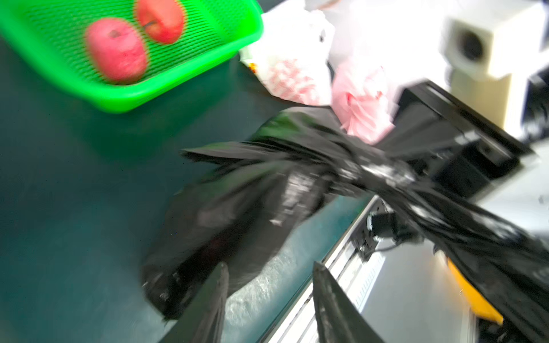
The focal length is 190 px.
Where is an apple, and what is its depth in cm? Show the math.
Position in the image: (115, 43)
Opposite edges: (93, 60), (142, 40)
Size in the image = √((142 − 93)² + (60 − 40)²) = 53 px
Physical size ≈ 7.0 cm
Distance = focal length × physical size / size in the image = 190 × 7.0 / 53 = 25.1 cm
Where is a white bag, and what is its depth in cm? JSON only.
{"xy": [286, 59], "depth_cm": 43.5}
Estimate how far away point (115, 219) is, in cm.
25.3
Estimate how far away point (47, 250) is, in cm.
21.4
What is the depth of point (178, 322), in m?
0.062
